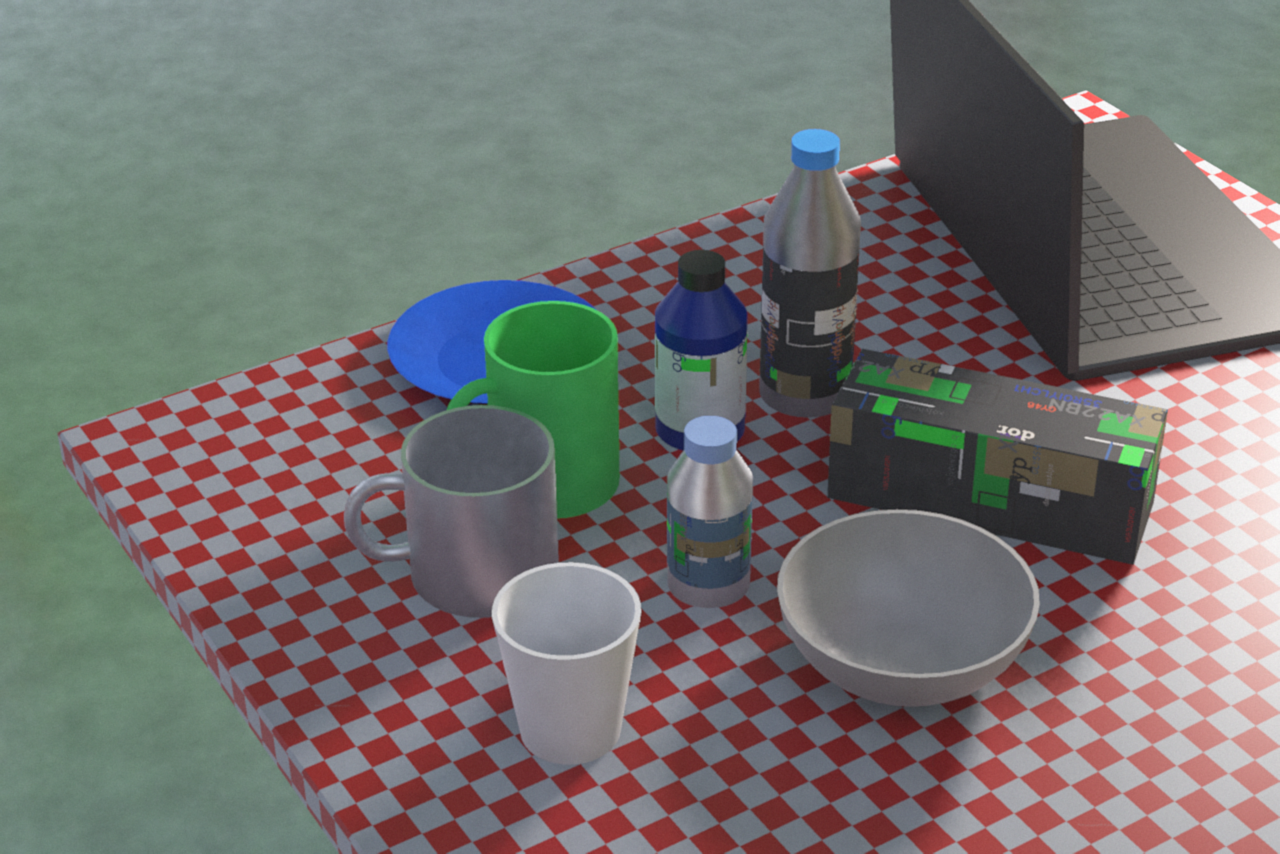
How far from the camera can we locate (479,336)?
1609 millimetres

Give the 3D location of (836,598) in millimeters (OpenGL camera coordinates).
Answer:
(116, -101, -1359)

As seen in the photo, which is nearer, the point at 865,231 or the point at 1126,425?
the point at 1126,425

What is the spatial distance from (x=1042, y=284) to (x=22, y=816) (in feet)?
3.767

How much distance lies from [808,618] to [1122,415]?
23.9 cm

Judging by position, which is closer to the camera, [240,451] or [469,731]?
[469,731]

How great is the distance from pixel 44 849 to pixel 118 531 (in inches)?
30.62

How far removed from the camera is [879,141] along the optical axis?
321.9 cm

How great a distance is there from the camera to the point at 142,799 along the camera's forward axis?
2191 millimetres

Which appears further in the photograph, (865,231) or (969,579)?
(865,231)

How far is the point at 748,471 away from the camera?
53.12 inches

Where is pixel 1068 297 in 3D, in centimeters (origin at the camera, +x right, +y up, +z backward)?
(28.2, 8.5, -152.1)

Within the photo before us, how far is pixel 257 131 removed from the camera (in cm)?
325.7

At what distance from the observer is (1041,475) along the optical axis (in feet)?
4.571

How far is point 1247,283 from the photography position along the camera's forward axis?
164.2cm

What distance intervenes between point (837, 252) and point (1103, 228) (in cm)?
32.5

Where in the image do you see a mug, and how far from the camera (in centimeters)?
(469, 527), 133.2 centimeters

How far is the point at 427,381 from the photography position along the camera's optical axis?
154.7cm
